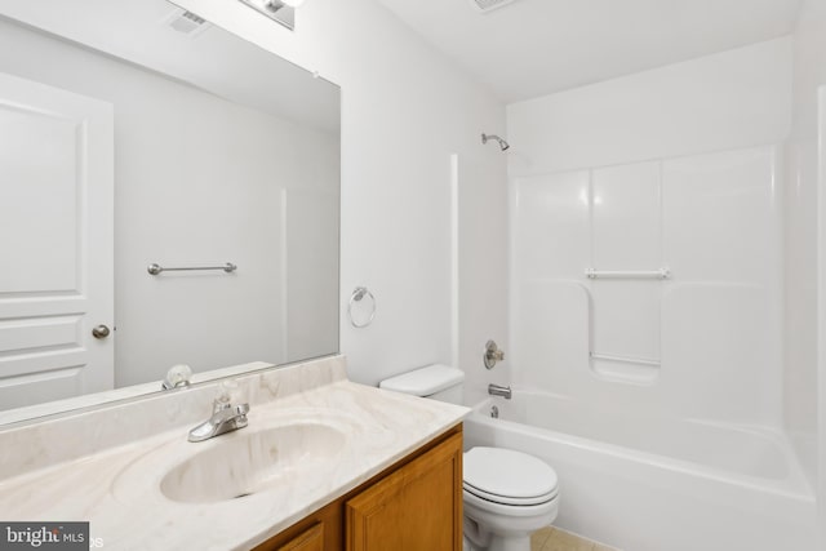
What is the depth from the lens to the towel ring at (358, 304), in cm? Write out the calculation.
Edges: (361, 286), (361, 328)
Actual size parallel to the image plane ≈ 17.2 cm
Size in the image = 328 - 286 = 42 px
Focal length ≈ 400 px
Depth = focal length * actual size / size in the image = 400 * 17.2 / 42 = 163.8 cm
